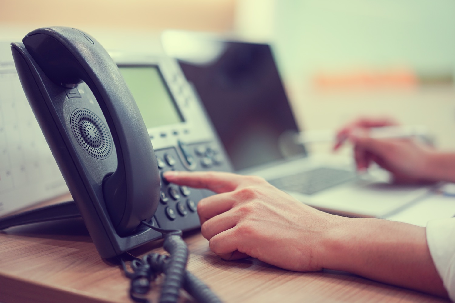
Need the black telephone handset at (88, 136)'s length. 0.193 meters
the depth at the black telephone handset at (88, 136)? 0.448 meters
